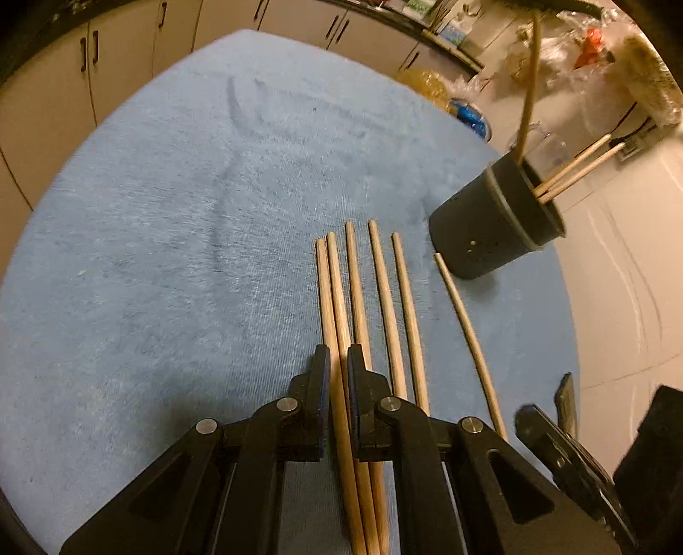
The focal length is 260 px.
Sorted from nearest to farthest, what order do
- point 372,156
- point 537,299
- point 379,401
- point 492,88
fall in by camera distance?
point 379,401
point 372,156
point 537,299
point 492,88

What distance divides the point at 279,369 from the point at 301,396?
0.044m

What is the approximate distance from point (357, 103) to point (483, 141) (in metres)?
0.341

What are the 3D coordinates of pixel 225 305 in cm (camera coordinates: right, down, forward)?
(-5.9, 1.0, 12.7)

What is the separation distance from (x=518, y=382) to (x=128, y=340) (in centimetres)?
31.3

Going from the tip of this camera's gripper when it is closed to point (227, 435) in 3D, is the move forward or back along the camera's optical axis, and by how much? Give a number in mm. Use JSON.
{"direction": "back", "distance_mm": 65}

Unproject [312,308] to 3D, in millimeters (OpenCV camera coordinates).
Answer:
(-15, 13, 147)

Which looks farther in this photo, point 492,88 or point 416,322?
point 492,88

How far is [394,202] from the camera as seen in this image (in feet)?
0.695

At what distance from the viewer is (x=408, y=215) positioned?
213mm

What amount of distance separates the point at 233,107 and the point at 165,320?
190mm

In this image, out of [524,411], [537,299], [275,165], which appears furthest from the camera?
[537,299]

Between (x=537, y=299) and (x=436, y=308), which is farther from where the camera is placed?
(x=537, y=299)

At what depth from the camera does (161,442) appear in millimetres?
87

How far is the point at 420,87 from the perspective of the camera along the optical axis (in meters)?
0.521

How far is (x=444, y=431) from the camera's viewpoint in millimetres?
67

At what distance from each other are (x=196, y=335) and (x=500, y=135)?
3.627 feet

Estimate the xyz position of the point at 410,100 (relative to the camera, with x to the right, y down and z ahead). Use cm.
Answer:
(11.8, -30.6, 34.5)

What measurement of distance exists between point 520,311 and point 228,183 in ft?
1.017

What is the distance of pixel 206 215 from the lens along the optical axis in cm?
13.9

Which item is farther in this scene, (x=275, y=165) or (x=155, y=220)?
(x=275, y=165)

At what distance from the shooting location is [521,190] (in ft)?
0.443

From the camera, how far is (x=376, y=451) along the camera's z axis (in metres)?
0.064

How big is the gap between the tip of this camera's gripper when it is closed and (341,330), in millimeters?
17

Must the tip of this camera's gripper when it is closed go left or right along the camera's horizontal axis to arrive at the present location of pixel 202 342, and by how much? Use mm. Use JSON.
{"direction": "left", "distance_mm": 67}

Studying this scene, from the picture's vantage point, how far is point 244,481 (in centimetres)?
4.5

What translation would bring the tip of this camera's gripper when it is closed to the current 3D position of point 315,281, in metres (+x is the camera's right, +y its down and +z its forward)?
(-0.014, -0.037, 0.024)
